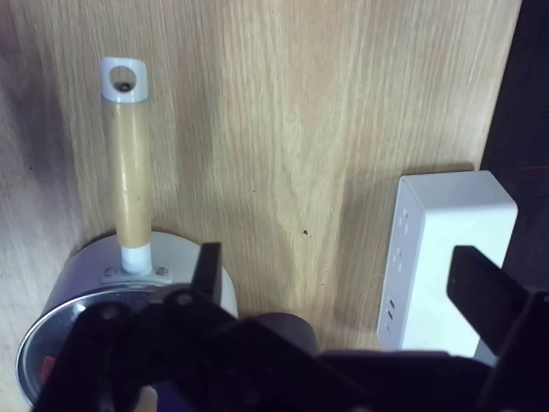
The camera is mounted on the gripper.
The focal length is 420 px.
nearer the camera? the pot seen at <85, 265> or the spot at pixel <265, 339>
The spot at pixel <265, 339>, I think.

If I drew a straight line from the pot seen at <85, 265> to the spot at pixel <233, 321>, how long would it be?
It's about 0.255 m.

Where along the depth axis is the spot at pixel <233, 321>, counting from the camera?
Looks like 0.099 m.

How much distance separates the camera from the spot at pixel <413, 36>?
Around 0.322 m.

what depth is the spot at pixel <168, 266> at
0.307 m.

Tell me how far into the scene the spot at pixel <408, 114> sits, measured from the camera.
That's 0.350 m.

